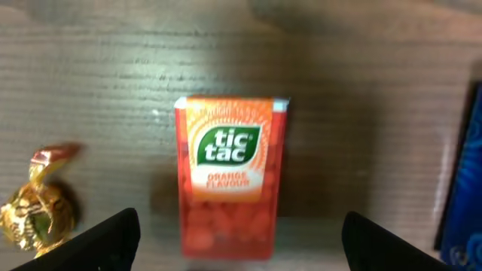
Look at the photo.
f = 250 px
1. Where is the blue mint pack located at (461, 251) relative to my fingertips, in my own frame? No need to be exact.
Right 9 cm; down 1 cm; forward 0 cm
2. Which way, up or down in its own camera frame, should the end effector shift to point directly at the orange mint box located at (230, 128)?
Up
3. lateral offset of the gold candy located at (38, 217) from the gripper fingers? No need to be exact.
Left 8 cm
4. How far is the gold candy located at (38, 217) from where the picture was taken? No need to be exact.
9 cm
